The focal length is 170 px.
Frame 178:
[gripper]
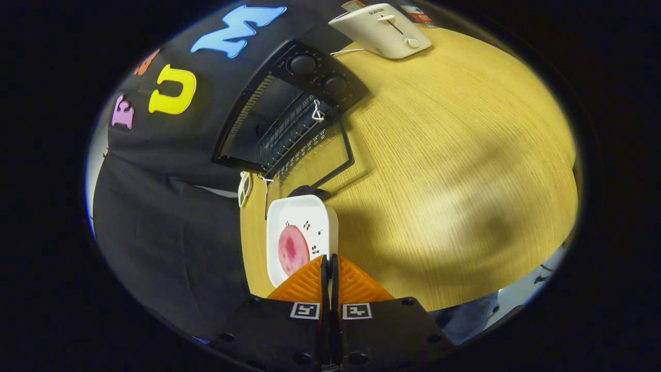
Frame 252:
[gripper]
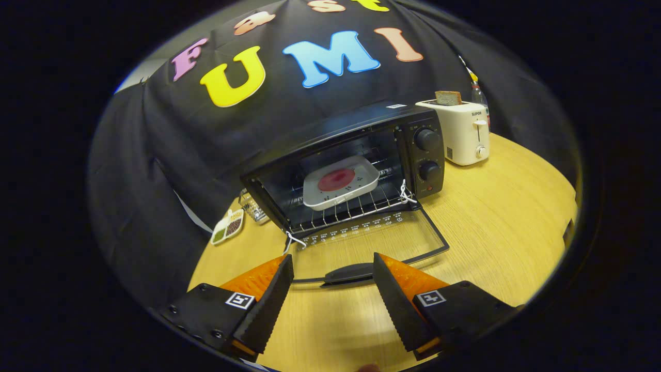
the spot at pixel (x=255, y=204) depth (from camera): 16.9 in
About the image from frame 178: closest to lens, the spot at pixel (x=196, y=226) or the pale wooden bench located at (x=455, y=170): The pale wooden bench located at (x=455, y=170)
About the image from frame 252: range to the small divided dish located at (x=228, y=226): 18.8 in
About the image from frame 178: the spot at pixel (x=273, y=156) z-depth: 15.0 in
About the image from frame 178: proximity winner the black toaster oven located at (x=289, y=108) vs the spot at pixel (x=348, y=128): The spot at pixel (x=348, y=128)
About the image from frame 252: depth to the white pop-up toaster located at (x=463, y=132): 10.4 in
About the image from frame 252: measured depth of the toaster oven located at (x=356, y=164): 14.2 in
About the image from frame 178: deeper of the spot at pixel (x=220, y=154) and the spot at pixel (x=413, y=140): The spot at pixel (x=220, y=154)
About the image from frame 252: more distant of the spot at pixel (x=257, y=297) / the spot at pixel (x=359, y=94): The spot at pixel (x=359, y=94)
